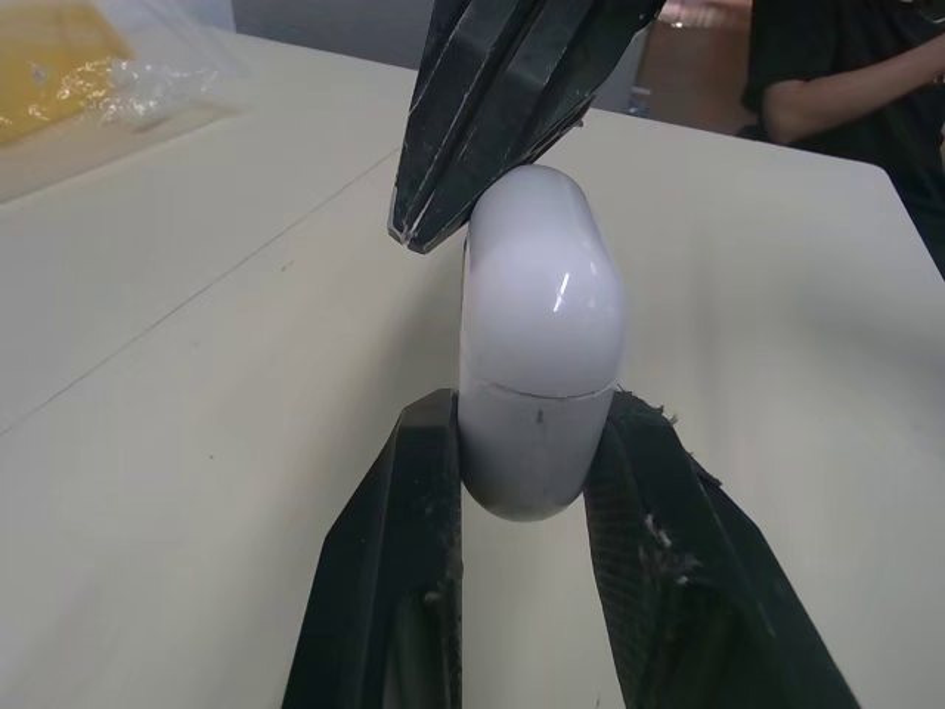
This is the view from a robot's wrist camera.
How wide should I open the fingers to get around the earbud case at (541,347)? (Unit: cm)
I'd say 2.0 cm.
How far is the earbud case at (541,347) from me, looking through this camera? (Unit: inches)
About 2.6 in.
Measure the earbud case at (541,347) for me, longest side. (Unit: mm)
Estimated 49 mm.
